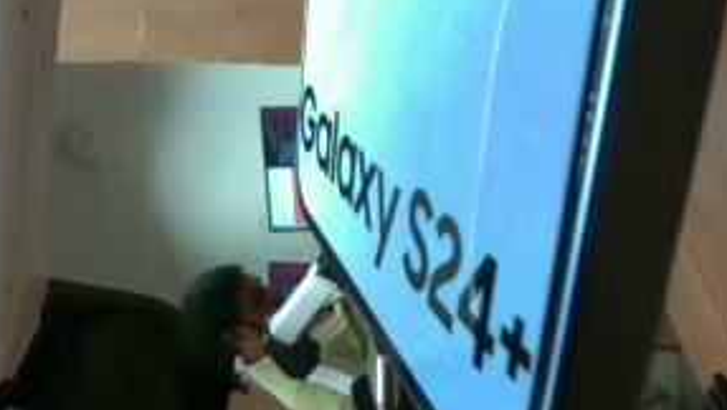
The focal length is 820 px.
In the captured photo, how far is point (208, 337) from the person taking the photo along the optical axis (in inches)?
13.63

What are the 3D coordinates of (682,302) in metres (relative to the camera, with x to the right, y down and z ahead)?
(0.248, 0.076, 0.624)

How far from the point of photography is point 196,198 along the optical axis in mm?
4510

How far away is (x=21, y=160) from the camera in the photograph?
257 mm

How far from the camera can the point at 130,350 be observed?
1.070 ft

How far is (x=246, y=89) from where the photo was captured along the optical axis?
172.25 inches

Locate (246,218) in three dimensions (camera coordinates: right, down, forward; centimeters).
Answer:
(-62.6, 7.5, 452.8)

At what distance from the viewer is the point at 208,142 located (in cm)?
444.8

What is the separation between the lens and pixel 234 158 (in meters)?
4.457

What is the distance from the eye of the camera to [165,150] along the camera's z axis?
4468mm

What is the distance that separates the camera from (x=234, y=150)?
14.590ft

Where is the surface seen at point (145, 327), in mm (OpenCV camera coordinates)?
(-87, 49, 337)
